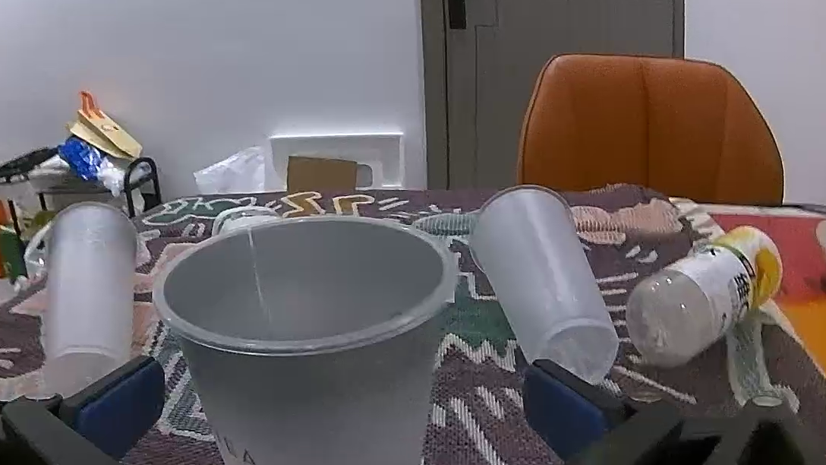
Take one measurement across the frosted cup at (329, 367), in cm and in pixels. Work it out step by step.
Real size ≈ 6.3 cm
Endpoints: (188, 364), (432, 370)
Size in pixels = √((432 - 188)² + (370 - 364)²) = 244 px
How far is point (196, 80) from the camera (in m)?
1.875
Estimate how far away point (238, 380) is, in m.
0.132
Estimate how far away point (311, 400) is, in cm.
13.1
